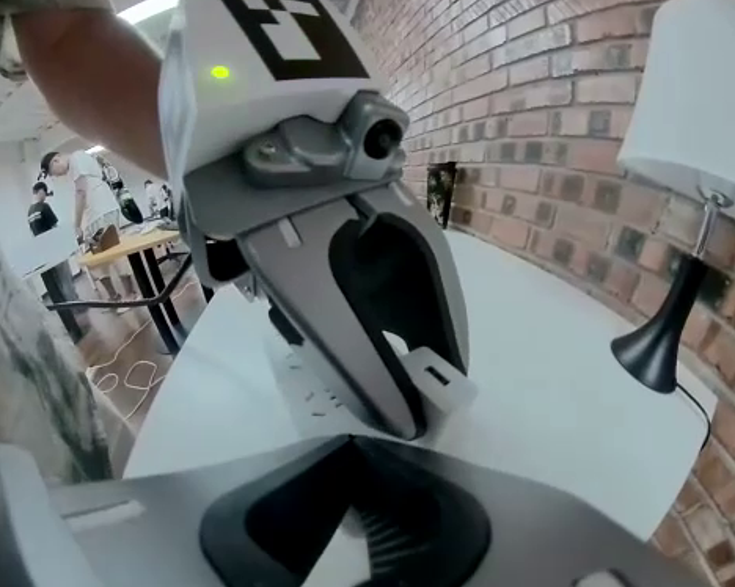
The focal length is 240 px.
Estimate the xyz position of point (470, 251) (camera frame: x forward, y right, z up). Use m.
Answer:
(0.499, 0.222, 0.093)

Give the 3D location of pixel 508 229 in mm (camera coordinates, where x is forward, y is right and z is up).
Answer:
(510, 324, 153)

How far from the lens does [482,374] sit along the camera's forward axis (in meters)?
0.184

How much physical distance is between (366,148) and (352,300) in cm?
7.7

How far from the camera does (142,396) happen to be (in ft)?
3.003

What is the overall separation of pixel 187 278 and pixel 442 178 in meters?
2.816

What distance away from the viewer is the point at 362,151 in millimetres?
111

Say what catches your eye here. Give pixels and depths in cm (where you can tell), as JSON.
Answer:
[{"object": "strip", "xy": [307, 385], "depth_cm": 17.0}, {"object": "brick wall", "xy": [553, 69]}, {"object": "white shade", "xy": [726, 101]}, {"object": "white charger block", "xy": [440, 379], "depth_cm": 11.3}]

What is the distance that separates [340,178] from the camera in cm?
11.5

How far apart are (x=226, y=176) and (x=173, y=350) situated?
170.4 centimetres

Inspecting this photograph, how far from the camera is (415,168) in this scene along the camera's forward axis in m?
0.910

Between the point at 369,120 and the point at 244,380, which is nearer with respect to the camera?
the point at 369,120

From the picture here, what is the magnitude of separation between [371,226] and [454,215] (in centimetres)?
67.3

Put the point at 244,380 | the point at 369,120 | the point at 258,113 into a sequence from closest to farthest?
the point at 258,113
the point at 369,120
the point at 244,380

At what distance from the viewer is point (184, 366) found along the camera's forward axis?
0.181 m

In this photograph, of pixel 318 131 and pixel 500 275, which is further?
pixel 500 275

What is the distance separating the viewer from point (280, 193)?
0.336ft

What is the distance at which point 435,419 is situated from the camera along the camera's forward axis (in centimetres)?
10.4
